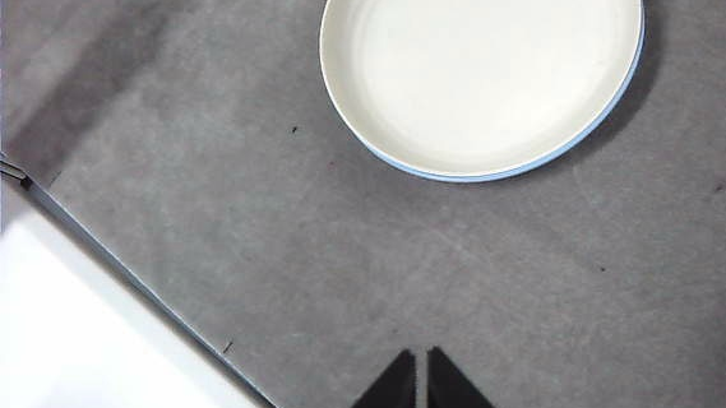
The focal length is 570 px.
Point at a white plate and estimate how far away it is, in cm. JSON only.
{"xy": [480, 46], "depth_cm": 38.8}
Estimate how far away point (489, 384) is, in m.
0.325
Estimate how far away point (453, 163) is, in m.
0.358
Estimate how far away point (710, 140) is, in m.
0.332
